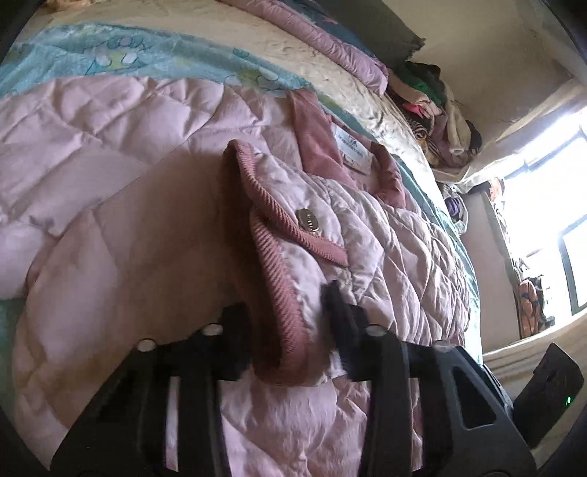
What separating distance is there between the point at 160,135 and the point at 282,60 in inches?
17.91

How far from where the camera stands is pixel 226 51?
9.51 inches

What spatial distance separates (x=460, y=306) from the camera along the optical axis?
0.22 meters

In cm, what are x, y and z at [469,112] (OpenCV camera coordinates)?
(184.7, -126.7, 156.2)

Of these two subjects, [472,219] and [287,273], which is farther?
[472,219]

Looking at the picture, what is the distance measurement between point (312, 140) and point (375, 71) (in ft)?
3.42

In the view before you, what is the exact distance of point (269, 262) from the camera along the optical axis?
0.319 feet

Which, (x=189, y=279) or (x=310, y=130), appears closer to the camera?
(x=189, y=279)

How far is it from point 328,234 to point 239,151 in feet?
0.23

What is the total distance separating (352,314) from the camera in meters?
0.09

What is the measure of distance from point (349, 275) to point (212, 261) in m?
0.08

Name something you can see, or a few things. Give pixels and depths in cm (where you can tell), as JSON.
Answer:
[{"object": "turquoise printed sheet", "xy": [147, 51]}, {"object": "metal snap button", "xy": [309, 219], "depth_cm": 12.4}]

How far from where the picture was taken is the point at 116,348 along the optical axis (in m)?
0.06

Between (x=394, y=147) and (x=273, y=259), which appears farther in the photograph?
(x=394, y=147)

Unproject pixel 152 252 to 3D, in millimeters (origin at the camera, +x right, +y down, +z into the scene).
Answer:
(-67, 9, 93)

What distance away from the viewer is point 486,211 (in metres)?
1.42

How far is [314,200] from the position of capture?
0.14 m

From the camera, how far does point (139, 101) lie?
0.12 m
